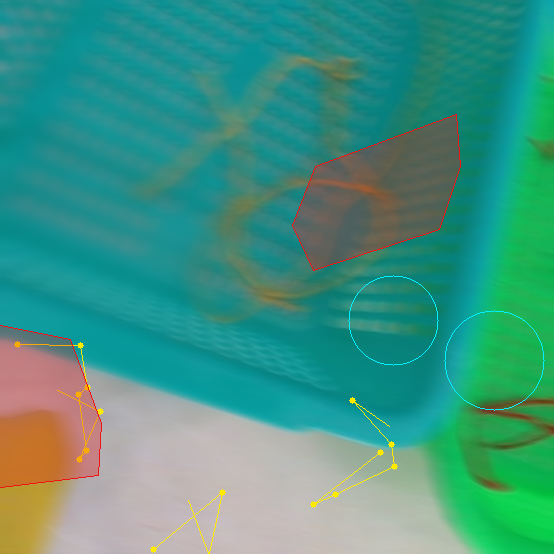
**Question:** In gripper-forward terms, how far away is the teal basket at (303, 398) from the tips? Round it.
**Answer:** About 8 cm.

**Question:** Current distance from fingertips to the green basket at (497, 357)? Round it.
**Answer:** About 28 cm.

